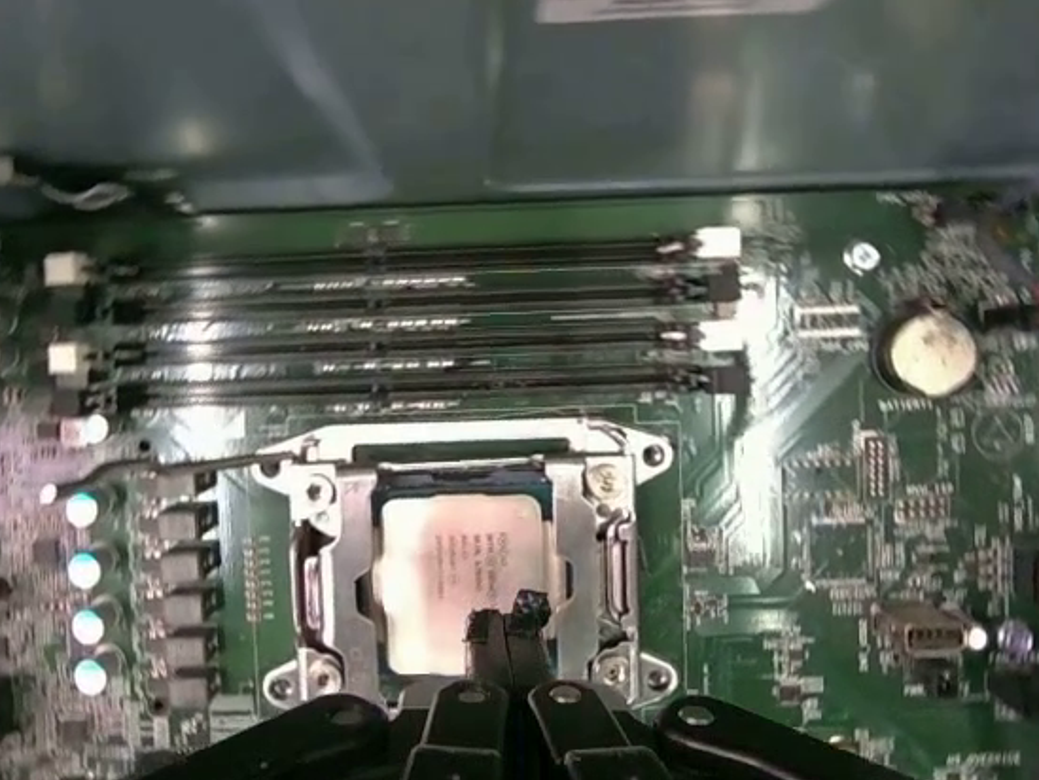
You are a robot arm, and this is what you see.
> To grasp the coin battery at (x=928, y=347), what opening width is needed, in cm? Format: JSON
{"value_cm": 2.2}
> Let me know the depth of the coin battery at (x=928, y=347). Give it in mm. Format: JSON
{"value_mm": 176}
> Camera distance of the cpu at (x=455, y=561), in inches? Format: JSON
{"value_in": 7.0}
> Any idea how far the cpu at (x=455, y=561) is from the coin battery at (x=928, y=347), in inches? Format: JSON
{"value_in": 4.8}
